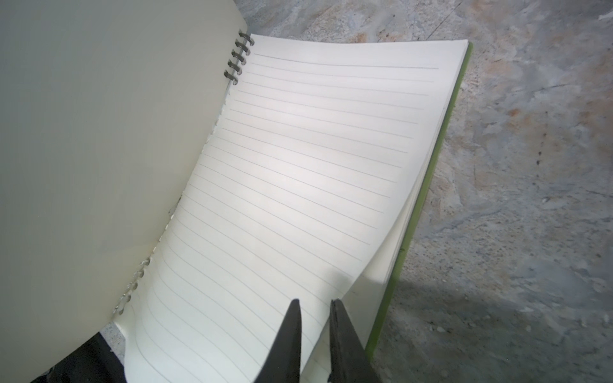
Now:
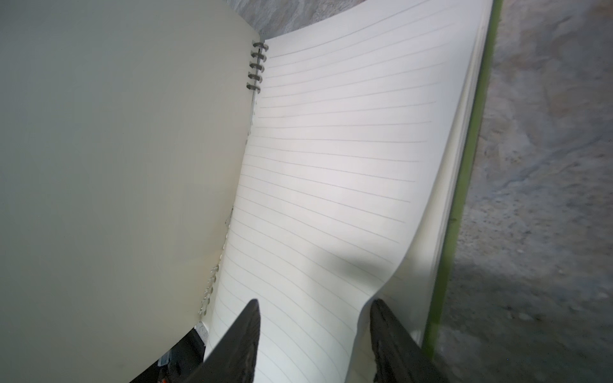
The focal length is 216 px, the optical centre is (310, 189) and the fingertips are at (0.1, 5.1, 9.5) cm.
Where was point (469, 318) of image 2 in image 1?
[403, 328]
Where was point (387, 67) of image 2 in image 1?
[369, 109]
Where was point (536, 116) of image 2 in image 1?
[467, 185]
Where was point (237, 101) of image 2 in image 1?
[211, 89]
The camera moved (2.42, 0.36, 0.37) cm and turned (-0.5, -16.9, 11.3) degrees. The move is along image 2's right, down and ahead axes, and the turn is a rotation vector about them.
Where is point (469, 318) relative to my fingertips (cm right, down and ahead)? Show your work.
Match in image 1: (403, 328)
Lens distortion: small
Corrected for the turn = (403, 328) rotated by (0.5, 16.9, -11.3) degrees = (525, 324)
Parallax in x = 525 − 469 = 56 px
Pixels from centre = 525 − 310 = 215 px
Depth = (focal length × move right − pixels from centre × move ahead) ÷ parallax = (216 × 2.42 − 215 × 0.37) ÷ 56 = (522.72 − 79.55) ÷ 56 = 443.17 ÷ 56 = 7.9 cm
Right of the camera ≈ 5.8 cm
Down from the camera ≈ 4.4 cm
From the fingertips = (right, down, depth) − fingertips = (5.8, 4.4, 7.9) − (0.1, 5.1, 9.5) = (5.7, -0.7, -1.6) cm
Between the fingers? no
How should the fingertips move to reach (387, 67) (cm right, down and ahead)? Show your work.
Match in image 1: (369, 109)
Lens distortion: small
Corrected for the turn = (369, 109) rotated by (0.5, 16.9, -11.3) degrees = (425, 78)
Parallax in x = 425 − 387 = 38 px
Pixels from centre = 425 − 310 = 115 px
Depth = (focal length × move right − pixels from centre × move ahead) ÷ parallax = (216 × 2.42 − 115 × 0.37) ÷ 38 = (522.72 − 42.55) ÷ 38 = 480.17 ÷ 38 = 12.6 cm
Right of the camera ≈ 4.5 cm
Down from the camera ≈ -6.6 cm
From the fingertips = (right, down, depth) − fingertips = (4.5, -6.6, 12.6) − (0.1, 5.1, 9.5) = (4.4, -11.7, 3.1) cm
Between the fingers? no
